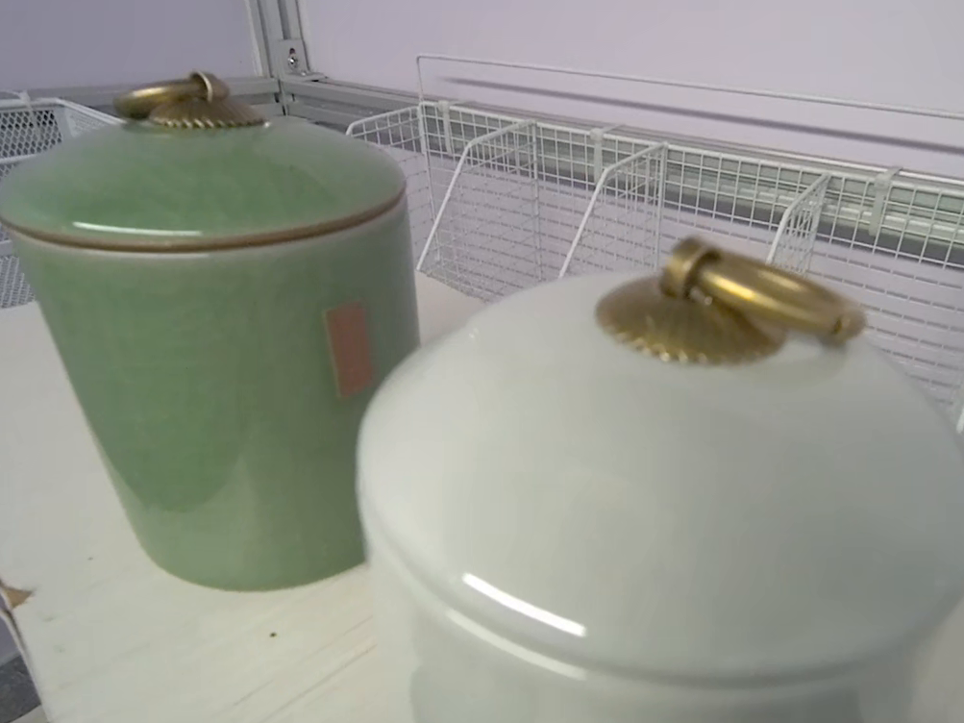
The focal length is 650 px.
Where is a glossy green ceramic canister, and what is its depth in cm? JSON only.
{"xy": [210, 234], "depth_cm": 11.4}
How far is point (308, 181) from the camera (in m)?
0.126
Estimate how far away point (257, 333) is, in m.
0.125
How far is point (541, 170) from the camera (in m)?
0.493
